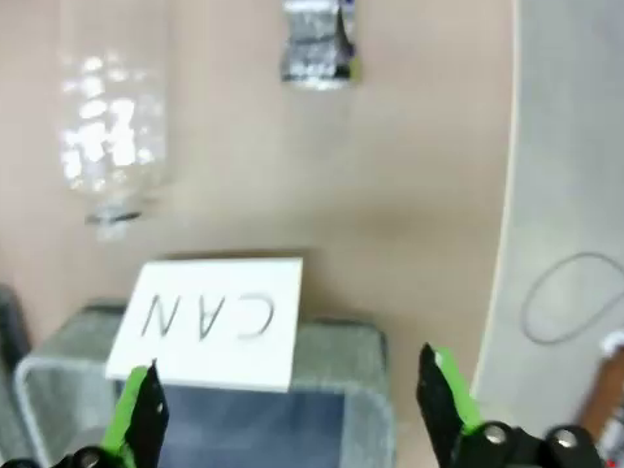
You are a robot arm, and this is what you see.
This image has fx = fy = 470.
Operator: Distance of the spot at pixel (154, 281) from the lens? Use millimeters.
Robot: Roughly 341 mm.
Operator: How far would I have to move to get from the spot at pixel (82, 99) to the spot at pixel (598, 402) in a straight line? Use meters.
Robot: Roughly 1.627 m.
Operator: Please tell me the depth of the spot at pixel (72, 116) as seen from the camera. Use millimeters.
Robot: Roughly 352 mm.
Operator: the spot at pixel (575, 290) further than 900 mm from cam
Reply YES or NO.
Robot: YES.
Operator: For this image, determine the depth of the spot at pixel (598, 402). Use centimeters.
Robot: Roughly 130.1 cm.
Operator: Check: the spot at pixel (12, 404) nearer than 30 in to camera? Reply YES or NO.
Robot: YES.
